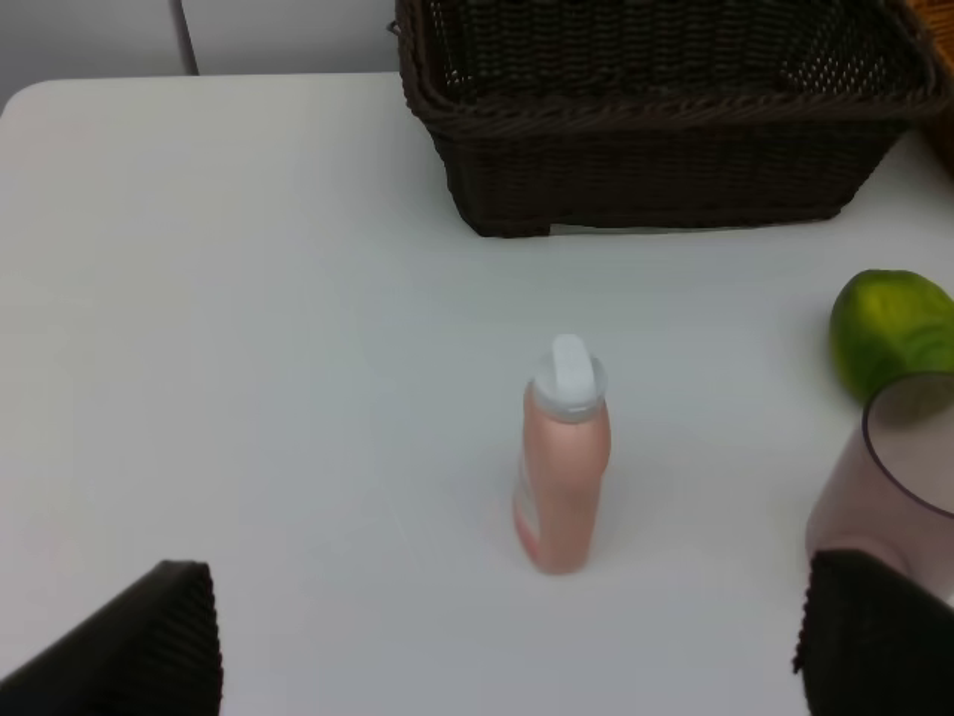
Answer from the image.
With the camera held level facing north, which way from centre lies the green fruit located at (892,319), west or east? east
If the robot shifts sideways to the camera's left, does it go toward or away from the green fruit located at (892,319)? away from
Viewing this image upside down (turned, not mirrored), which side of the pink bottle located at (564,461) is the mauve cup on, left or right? left
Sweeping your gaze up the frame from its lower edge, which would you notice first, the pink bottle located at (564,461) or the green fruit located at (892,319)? the pink bottle
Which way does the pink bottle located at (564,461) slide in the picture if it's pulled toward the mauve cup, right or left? right
